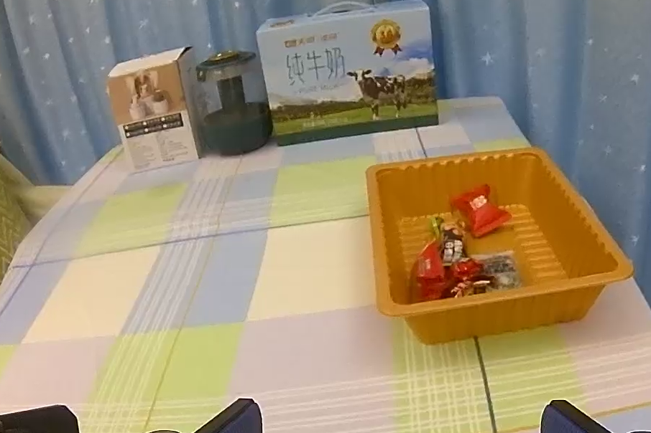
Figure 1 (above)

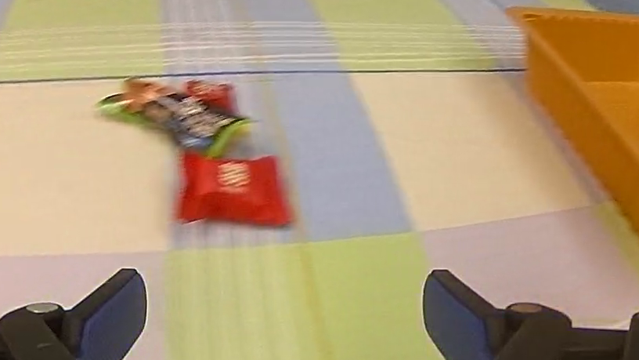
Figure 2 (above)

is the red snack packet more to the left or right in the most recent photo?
left
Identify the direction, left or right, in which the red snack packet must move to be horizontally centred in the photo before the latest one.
left
